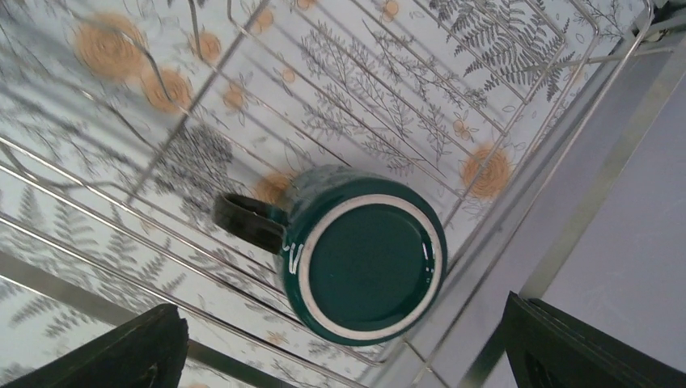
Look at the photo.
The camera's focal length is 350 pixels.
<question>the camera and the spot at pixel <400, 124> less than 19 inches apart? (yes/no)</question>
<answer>yes</answer>
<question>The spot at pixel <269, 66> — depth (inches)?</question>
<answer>Somewhere near 9.6 inches.</answer>
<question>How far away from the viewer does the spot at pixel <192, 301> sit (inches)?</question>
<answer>Its depth is about 10.0 inches.</answer>
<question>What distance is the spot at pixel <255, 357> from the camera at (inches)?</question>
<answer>Around 10.6 inches.</answer>
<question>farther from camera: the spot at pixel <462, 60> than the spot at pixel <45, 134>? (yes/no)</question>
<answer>yes</answer>
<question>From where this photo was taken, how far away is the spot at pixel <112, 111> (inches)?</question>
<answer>Estimated at 8.9 inches.</answer>
